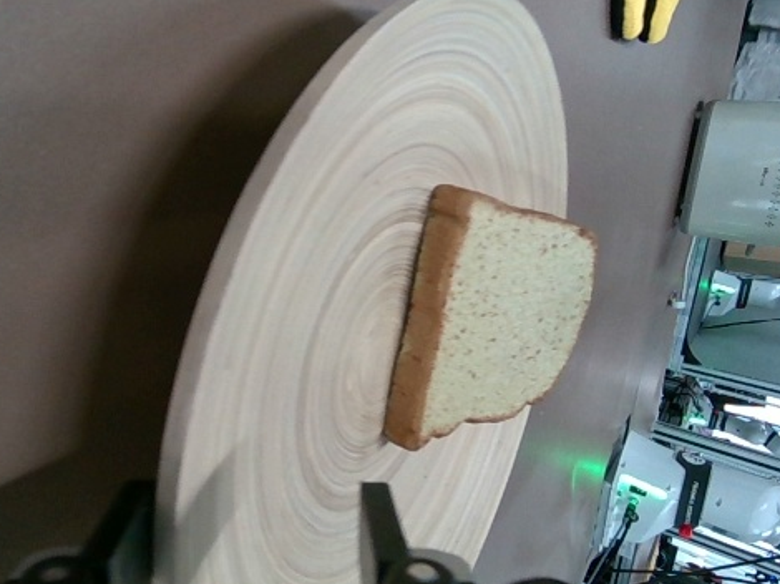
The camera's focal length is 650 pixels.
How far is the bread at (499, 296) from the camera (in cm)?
31.2
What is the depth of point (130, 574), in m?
0.140
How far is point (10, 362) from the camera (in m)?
0.145
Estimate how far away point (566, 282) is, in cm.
33.7
